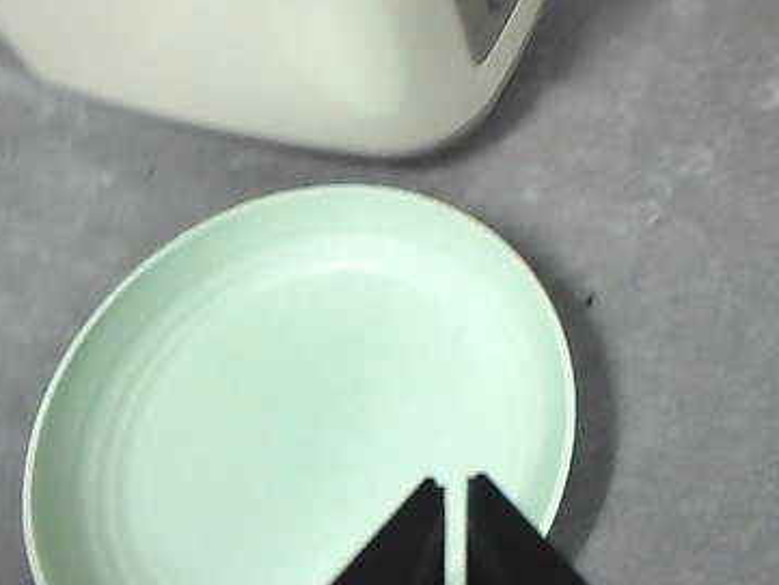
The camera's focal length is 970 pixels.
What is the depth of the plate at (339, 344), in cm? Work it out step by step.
Physical span ≈ 19.7 cm
Edges: (24, 501), (569, 378)
Span in pixels = √((569 − 24)² + (501 − 378)²) = 559 px
Distance from the camera = focal length × physical span ÷ span in pixels = 970 × 19.7 ÷ 559 = 34.2 cm
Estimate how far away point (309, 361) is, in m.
0.377
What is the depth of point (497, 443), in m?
0.344
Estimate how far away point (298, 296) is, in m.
0.393
